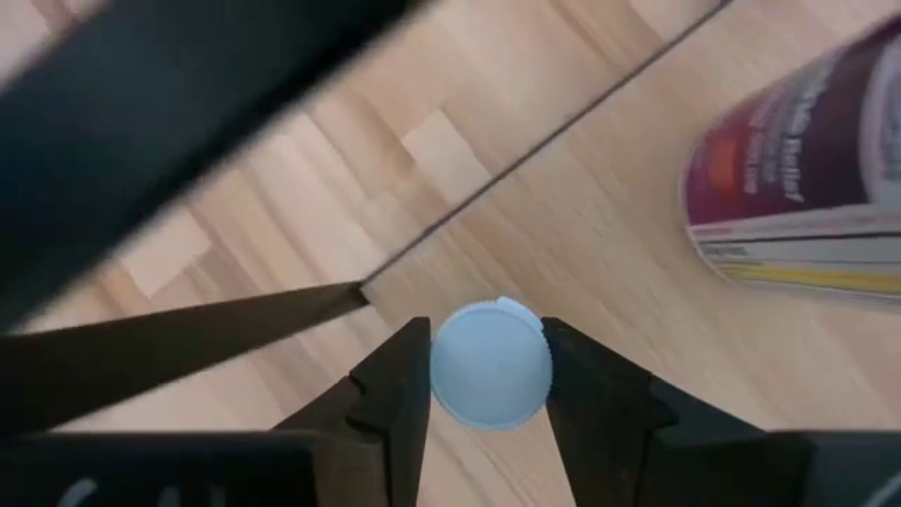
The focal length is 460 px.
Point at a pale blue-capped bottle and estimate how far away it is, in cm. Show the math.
Pixel: (490, 362)
Endpoints: (491, 300), (491, 428)
Size in pixels = 428 - 300 = 128 px
Actual size ≈ 2.7 cm
Distance from the camera = focal length * actual size / size in pixels = 460 * 2.7 / 128 = 9.7 cm
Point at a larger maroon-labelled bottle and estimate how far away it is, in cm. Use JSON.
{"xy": [803, 168], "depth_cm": 8.9}
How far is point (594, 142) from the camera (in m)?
0.155
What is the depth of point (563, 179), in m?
0.156
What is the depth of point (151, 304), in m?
0.214
